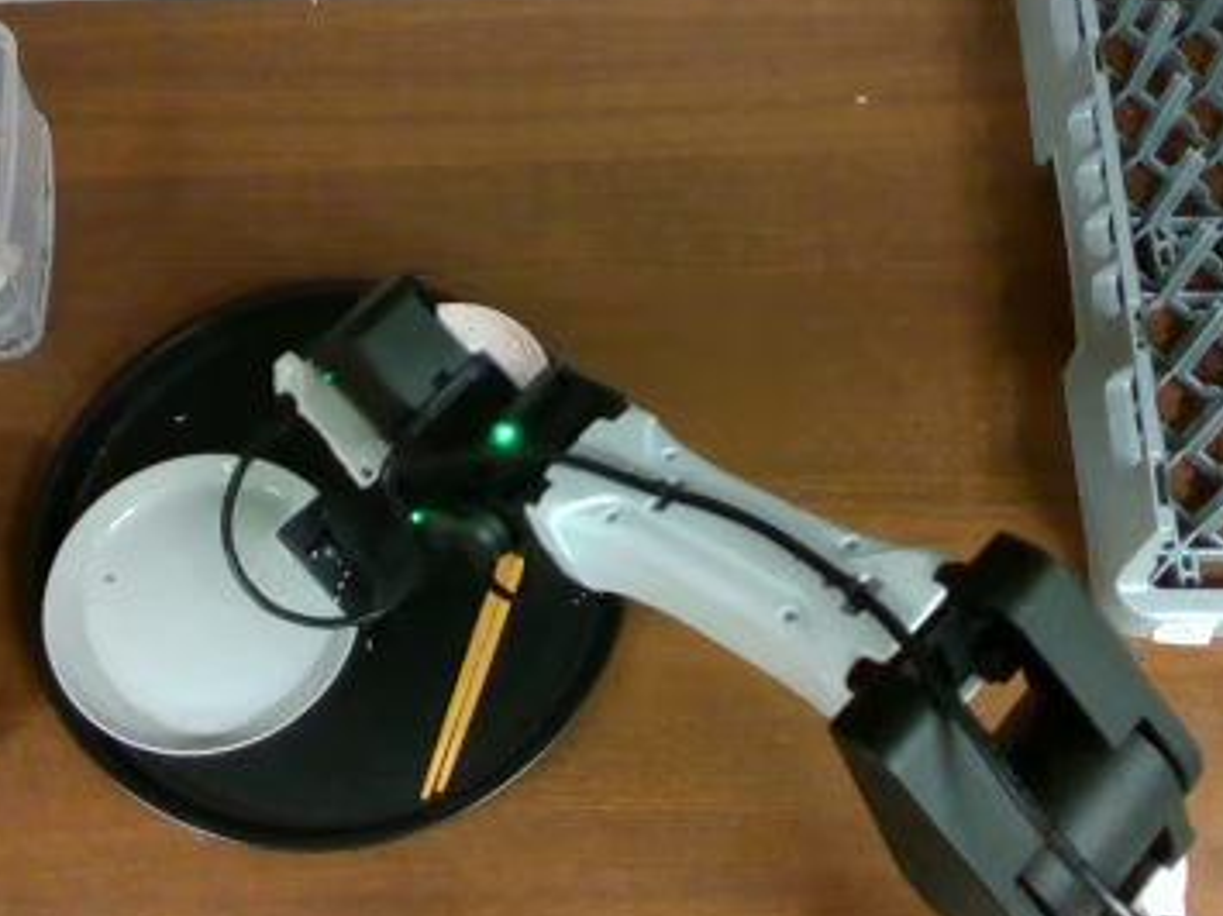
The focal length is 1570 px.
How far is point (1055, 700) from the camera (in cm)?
53.2
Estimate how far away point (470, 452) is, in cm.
64.8
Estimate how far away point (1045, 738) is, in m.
0.522
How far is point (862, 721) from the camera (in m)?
0.483
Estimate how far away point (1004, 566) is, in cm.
50.1
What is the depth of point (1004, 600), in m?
0.493
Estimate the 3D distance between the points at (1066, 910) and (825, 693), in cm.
10.1
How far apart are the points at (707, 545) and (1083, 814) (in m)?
0.154
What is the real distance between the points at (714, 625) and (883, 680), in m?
0.103
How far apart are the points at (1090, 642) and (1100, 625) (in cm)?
0.7
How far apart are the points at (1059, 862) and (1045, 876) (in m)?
0.007
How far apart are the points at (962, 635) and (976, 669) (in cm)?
2.1
